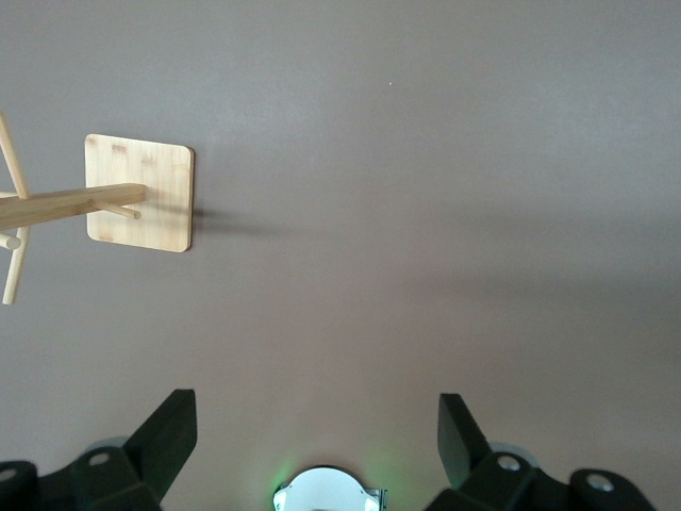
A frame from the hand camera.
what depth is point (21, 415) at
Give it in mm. 735 mm
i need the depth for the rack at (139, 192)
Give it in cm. 59.6 cm
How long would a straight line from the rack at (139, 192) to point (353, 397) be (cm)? 46.1 cm
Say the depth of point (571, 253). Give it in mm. 606 mm
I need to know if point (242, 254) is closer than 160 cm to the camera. yes
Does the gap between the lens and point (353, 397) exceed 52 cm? yes
